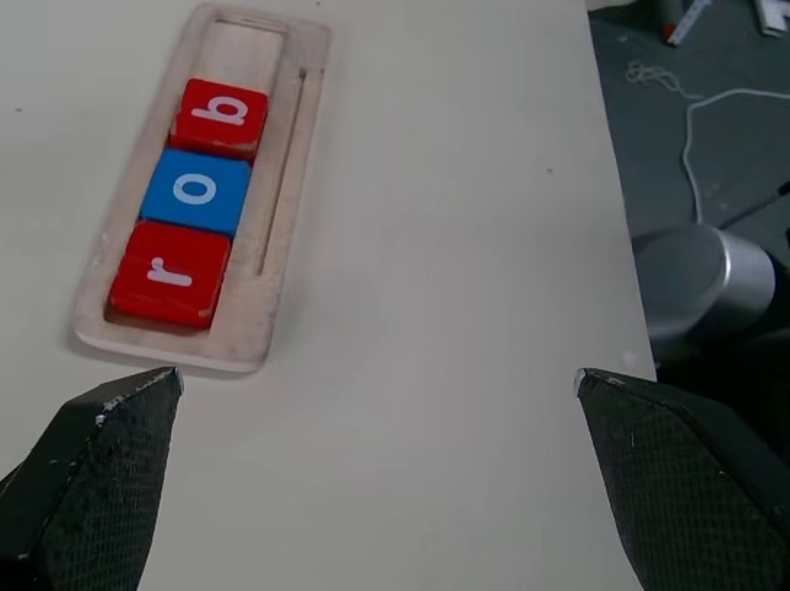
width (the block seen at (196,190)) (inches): 1.2
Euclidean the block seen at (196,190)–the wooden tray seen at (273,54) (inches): 3.3
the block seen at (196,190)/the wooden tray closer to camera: block
